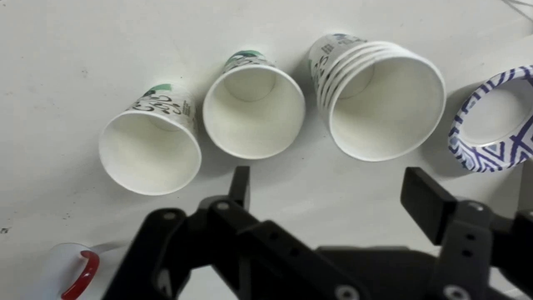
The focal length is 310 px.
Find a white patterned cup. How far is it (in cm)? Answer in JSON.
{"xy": [150, 153], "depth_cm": 33.1}
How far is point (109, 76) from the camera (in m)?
0.337
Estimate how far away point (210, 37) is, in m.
0.326
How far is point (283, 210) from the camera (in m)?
0.471
